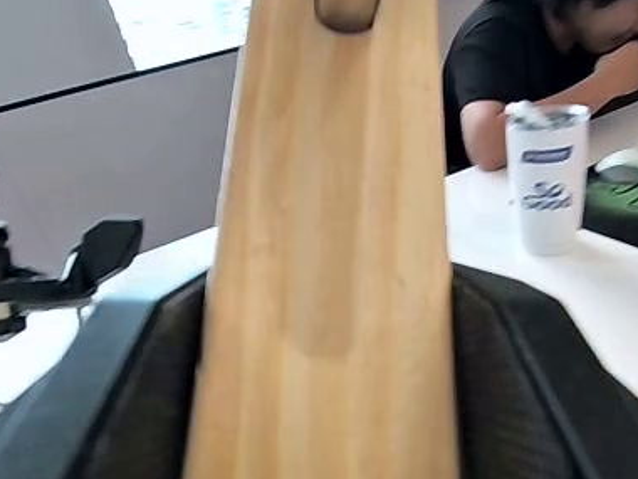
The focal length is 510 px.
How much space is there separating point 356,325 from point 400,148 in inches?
1.35

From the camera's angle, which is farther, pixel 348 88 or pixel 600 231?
pixel 600 231

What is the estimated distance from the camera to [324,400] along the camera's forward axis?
7.4cm

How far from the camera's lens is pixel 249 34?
0.101 m

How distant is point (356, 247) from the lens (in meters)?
0.085

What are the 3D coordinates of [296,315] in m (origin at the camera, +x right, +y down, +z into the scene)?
(-0.004, 0.012, 0.080)

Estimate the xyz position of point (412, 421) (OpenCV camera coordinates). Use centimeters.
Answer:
(1.4, 2.7, 7.4)

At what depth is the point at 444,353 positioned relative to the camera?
0.258 ft

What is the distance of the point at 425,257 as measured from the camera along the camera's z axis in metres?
0.085

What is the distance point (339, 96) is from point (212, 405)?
5.9cm

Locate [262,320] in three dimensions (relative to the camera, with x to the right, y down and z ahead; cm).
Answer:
(-0.9, 1.3, 8.0)

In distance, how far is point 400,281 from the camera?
83 mm

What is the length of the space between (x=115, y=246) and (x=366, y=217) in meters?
0.233

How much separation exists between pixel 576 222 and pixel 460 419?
621 mm

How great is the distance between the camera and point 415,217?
0.088 metres

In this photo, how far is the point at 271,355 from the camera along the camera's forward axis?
0.078 meters

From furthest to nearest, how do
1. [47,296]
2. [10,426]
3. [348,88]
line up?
[47,296] → [348,88] → [10,426]

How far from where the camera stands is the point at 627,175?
0.772m

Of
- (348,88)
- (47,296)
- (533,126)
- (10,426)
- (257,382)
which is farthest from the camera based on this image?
(533,126)

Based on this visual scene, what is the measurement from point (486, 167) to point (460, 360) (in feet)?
2.933

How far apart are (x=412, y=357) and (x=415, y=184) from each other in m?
0.031

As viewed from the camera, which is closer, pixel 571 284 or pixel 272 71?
pixel 272 71
